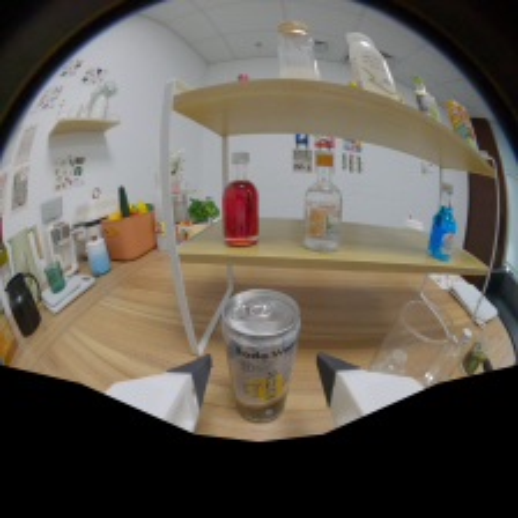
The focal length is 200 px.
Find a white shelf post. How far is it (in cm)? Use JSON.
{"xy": [169, 232], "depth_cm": 18.8}
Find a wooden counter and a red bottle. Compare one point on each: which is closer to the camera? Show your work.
Wooden counter: at (128, 336), depth: about 27.8 cm
Red bottle: at (241, 202), depth: about 19.4 cm
Compare the depths: 19.4 < 27.8
Closer to the camera: red bottle
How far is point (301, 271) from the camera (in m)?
0.53
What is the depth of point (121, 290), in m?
0.42
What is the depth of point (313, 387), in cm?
21.0
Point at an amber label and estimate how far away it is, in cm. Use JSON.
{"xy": [322, 209], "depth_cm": 18.1}
